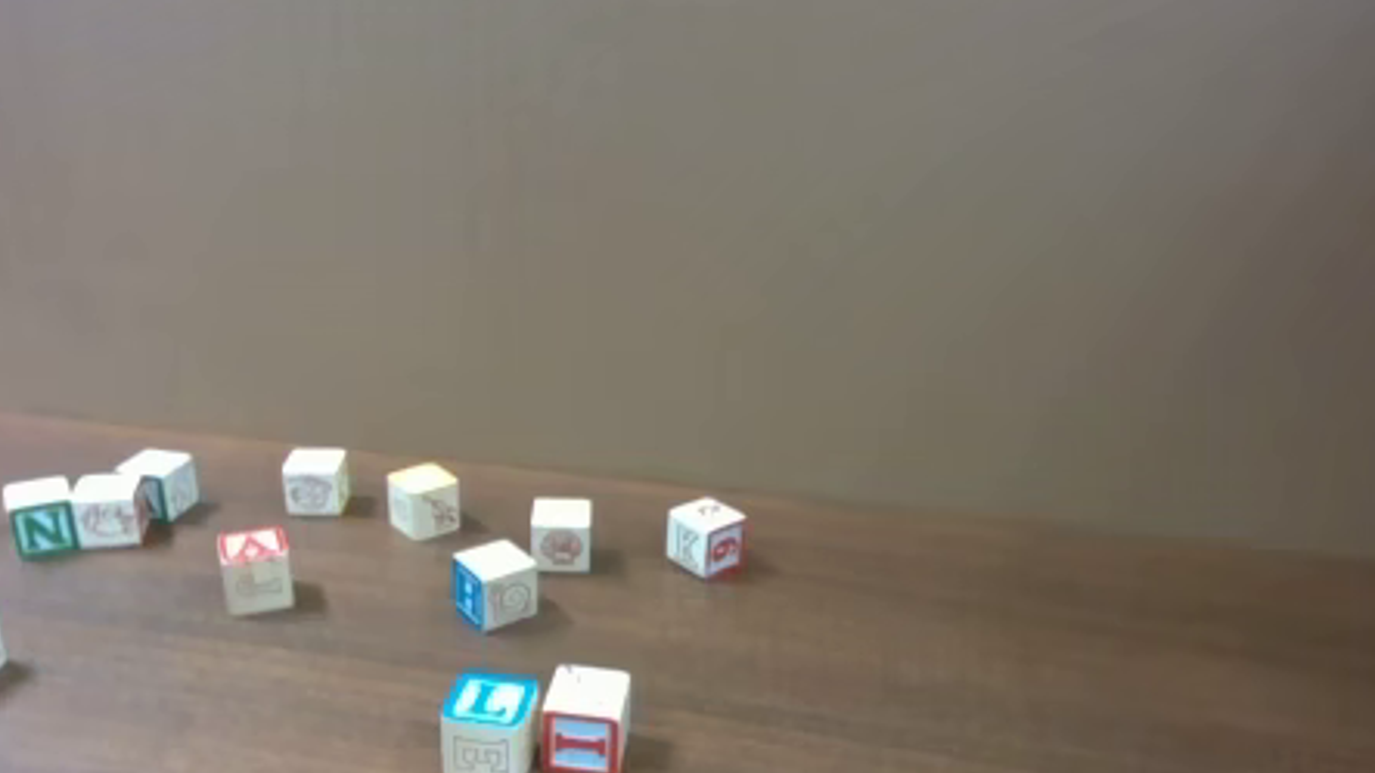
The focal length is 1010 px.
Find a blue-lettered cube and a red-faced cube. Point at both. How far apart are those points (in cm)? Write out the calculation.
Blue-lettered cube: at (491, 569), depth ~ 47.0 cm
Red-faced cube: at (581, 746), depth ~ 38.1 cm
Difference in the image plane ~ 7.8 cm
Depth difference = 47.0 - 38.1 = 8.9 cm
Total distance = sqrt(difference in the image plane**2 + depth difference**2) = sqrt(7.8**2 + 8.9**2) = 11.8 cm
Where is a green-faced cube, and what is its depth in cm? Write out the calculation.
Pixel: (38, 498)
Edge pixels: (34, 479), (47, 555)
Apparent span = sqrt((47 - 34)**2 + (555 - 479)**2) = 77 px
Actual span ~ 4.1 cm
Depth = focal length * actual span / apparent span = 1010 * 4.1 / 77 = 53.8 cm
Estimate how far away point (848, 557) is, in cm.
56.0
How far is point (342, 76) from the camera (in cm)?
56.7
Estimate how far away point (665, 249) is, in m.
0.58
